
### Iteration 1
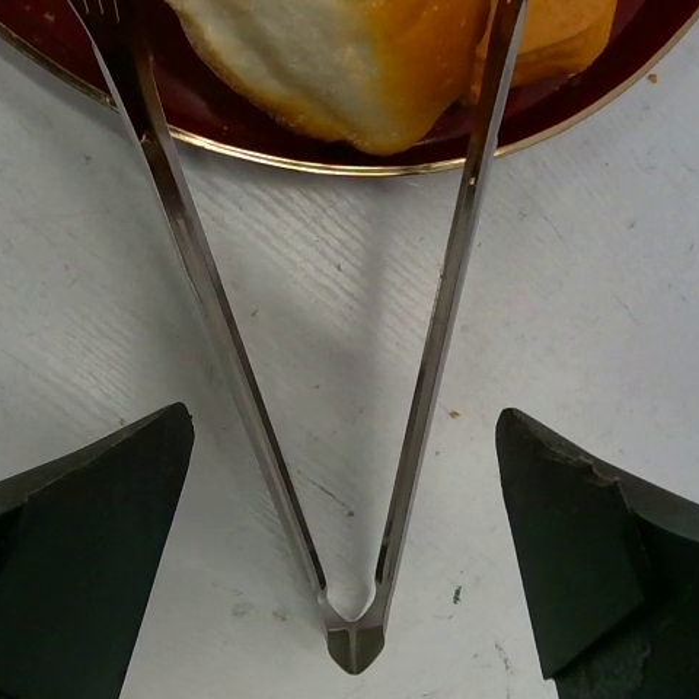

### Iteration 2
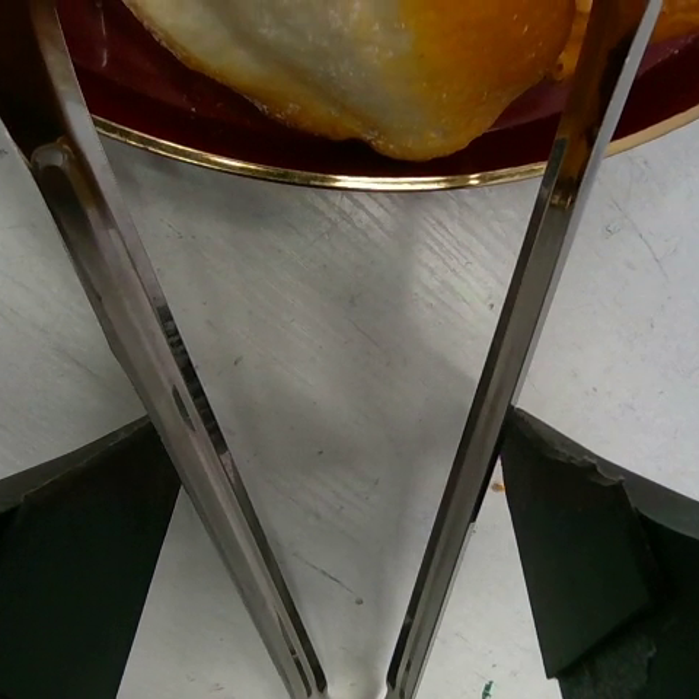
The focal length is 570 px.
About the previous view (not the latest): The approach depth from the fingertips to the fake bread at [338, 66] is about five centimetres.
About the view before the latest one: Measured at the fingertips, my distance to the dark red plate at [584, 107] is thirteen centimetres.
